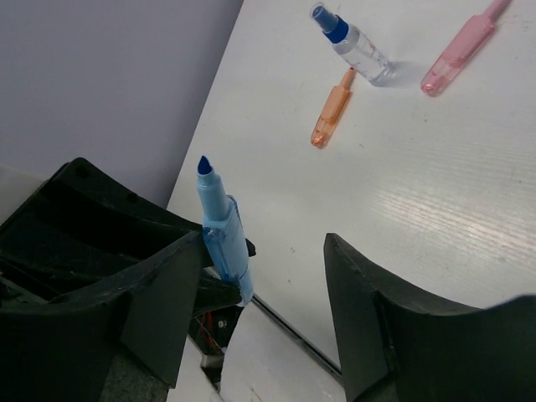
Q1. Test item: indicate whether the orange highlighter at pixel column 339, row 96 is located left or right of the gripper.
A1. right

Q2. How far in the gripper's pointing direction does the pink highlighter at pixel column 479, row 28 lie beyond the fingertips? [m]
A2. 0.252 m

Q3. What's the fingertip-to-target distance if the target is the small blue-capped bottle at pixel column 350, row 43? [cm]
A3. 27.5 cm

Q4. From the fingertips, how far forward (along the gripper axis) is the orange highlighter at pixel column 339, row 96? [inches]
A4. 11.6 in

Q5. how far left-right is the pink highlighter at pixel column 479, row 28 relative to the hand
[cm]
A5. 20.4 cm right

